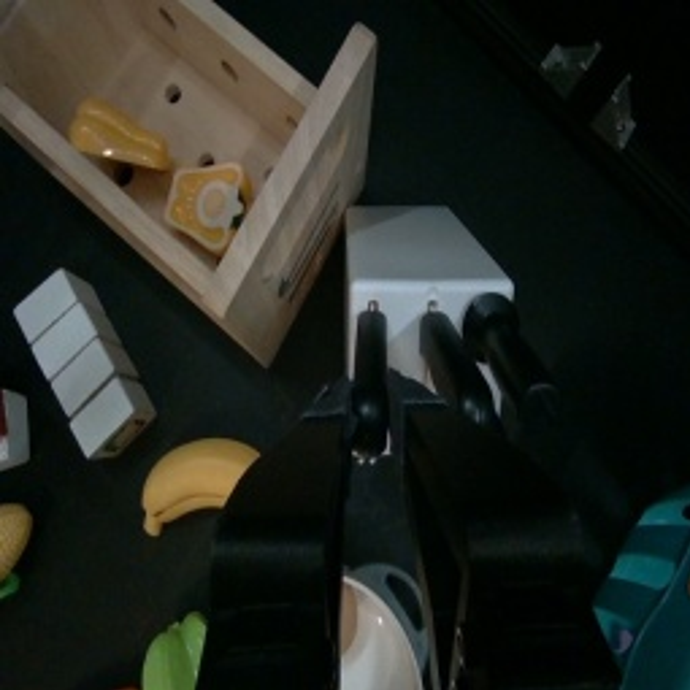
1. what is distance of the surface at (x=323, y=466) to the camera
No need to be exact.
The depth is 4 in.
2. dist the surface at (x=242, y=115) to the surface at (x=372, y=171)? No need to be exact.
Close to 4 in.
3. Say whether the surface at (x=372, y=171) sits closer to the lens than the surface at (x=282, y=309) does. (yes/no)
No
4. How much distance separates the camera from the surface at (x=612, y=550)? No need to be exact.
Maybe 11 in.
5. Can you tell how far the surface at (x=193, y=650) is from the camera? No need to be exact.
About 10 in from the camera.
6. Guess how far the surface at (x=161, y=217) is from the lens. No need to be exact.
About 12 in.
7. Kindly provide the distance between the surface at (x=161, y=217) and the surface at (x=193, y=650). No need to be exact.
About 8 in.
